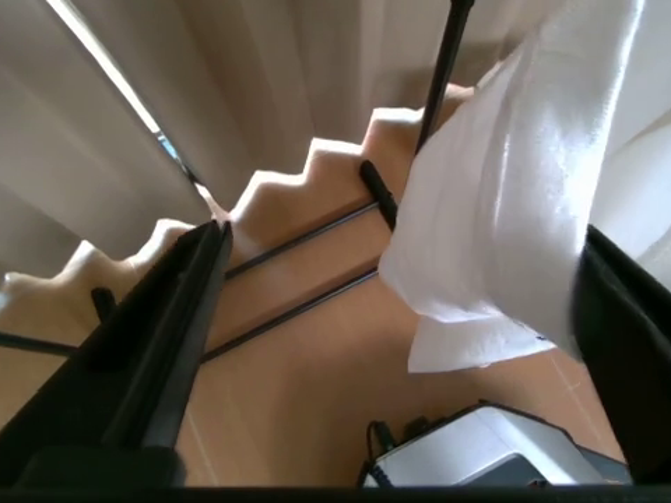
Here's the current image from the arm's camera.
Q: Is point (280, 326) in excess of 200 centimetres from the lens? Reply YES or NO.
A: NO
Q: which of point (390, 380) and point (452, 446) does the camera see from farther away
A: Point (390, 380)
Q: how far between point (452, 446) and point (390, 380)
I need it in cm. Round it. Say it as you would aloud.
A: Twenty-six centimetres
